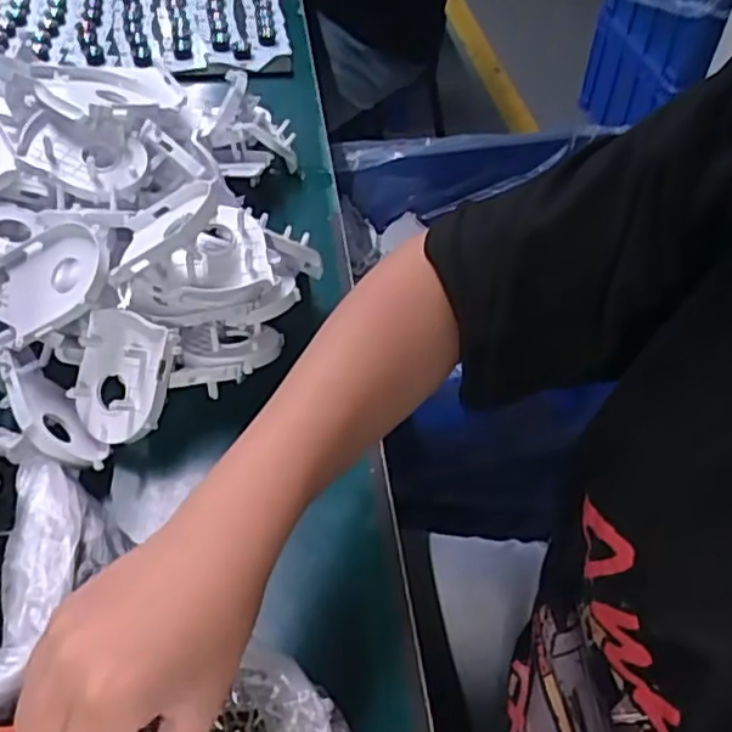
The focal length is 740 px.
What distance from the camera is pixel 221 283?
460 millimetres

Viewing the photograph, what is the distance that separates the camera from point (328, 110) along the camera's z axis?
1.248 metres

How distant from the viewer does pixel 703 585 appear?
27.0cm

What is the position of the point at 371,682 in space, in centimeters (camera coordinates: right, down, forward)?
(0.3, 16.6, 38.4)

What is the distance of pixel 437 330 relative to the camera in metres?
0.382

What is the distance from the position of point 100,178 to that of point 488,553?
0.412m

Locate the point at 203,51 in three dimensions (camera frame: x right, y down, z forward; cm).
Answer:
(-18.2, -35.3, 82.5)

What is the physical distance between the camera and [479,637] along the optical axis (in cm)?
53.9

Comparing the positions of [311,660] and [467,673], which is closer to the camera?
[311,660]

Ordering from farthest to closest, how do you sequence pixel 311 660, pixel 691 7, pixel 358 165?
pixel 691 7
pixel 358 165
pixel 311 660

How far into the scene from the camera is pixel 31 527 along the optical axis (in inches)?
14.88

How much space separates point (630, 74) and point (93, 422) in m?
1.528

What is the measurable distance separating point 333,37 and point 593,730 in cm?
109.5

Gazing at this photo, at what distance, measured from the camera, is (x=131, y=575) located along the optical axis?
0.287 metres

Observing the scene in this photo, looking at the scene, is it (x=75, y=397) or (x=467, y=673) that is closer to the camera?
(x=75, y=397)

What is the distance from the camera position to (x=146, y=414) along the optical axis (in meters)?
0.451

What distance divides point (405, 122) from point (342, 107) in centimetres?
25.4

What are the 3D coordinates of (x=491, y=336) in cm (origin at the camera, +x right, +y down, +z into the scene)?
(6.4, -1.5, 37.1)

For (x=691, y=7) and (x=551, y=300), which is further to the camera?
(x=691, y=7)

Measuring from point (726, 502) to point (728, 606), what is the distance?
0.036m

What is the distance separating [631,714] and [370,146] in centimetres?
76.5

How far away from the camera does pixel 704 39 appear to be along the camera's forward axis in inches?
56.54

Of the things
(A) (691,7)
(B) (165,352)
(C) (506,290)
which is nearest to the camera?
(C) (506,290)
